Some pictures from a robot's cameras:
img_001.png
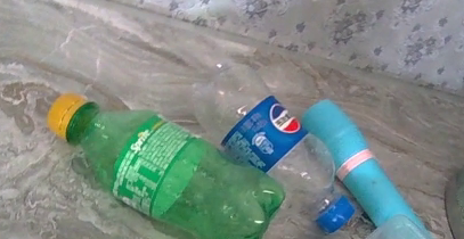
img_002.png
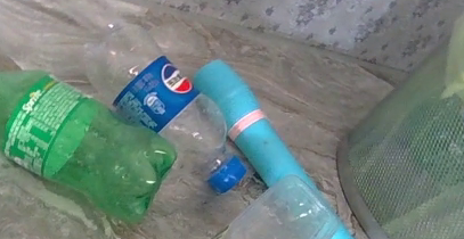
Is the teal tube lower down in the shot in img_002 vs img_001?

no

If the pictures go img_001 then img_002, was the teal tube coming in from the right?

yes

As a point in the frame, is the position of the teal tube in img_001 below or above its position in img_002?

below

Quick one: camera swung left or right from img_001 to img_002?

right

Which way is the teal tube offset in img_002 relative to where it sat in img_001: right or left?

left

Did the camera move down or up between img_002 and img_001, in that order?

up

